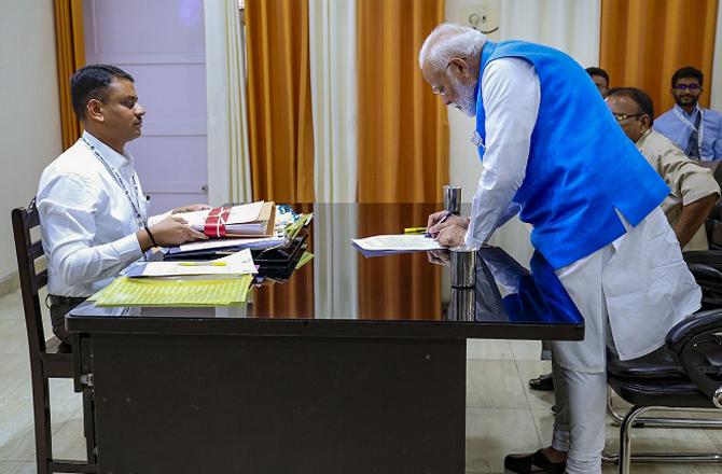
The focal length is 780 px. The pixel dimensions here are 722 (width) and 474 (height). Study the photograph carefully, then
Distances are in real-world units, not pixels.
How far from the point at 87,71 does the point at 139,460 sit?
131 cm

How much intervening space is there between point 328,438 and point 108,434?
42cm

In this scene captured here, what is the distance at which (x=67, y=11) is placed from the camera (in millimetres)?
4863

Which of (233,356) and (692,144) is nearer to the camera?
(233,356)

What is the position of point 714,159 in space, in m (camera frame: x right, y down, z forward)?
(1.94, -0.42, 4.28)

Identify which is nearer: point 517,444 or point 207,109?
point 517,444

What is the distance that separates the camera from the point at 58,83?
196 inches

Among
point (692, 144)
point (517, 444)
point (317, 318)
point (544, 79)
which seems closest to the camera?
point (317, 318)

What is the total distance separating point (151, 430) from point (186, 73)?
3.94 meters

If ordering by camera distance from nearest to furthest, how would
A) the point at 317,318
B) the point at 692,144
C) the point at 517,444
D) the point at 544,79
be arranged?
1. the point at 317,318
2. the point at 544,79
3. the point at 517,444
4. the point at 692,144

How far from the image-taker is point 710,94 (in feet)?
14.9

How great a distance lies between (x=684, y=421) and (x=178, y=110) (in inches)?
150

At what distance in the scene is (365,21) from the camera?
466 cm

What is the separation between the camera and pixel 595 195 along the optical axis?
5.85 ft

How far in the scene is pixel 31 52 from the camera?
4660mm

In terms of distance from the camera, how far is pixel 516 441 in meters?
2.56

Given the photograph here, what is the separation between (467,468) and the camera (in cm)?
238

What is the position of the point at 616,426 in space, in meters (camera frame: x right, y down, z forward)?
(0.87, 0.64, 2.66)

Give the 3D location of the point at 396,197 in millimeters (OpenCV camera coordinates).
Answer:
(216, -242, 4801)

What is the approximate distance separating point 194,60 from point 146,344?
391 cm

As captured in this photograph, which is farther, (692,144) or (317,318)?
(692,144)

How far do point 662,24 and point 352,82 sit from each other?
1827 mm

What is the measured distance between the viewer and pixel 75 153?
2.23 metres
